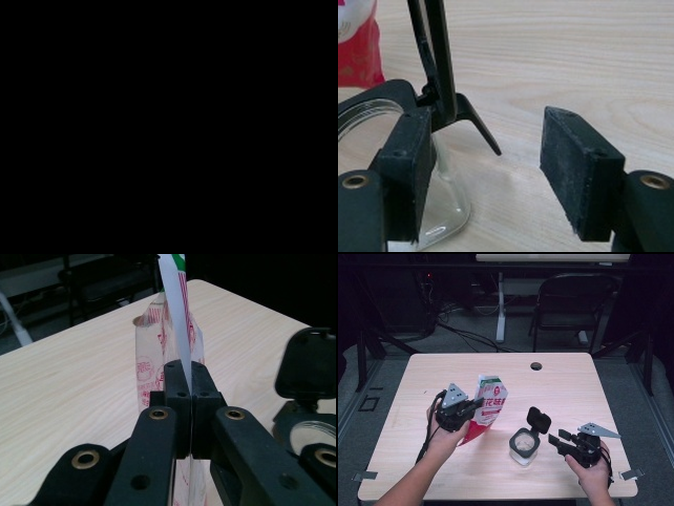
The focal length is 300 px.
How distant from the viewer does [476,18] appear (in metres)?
0.35

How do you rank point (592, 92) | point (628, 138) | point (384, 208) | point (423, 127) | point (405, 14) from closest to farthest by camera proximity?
point (384, 208)
point (423, 127)
point (628, 138)
point (592, 92)
point (405, 14)

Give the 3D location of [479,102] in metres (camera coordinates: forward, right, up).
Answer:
(0.266, -0.024, 0.021)

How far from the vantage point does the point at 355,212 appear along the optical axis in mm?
57

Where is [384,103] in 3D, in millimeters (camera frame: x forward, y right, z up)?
(170, -71, 13)

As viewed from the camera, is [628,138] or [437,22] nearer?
[437,22]

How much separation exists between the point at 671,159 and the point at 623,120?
39mm

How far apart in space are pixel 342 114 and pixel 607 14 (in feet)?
0.85

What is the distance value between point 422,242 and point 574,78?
0.17 meters

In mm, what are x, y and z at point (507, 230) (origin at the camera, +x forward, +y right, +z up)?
(191, 0, -64)

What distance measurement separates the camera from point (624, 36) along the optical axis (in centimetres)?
28.0

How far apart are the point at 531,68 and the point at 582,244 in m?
0.15

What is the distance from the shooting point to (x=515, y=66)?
286 mm

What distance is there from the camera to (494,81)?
0.28 metres

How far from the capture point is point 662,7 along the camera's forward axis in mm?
294

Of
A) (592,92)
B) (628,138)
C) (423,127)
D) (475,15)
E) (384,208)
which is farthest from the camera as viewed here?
(475,15)

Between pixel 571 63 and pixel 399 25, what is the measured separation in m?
0.24

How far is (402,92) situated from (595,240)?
12.8 cm

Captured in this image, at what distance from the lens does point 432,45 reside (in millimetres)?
98

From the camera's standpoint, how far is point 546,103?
24.9 centimetres

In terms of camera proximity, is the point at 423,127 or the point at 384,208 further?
the point at 423,127

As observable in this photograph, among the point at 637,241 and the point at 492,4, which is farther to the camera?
the point at 492,4

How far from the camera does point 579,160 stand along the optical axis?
0.08m
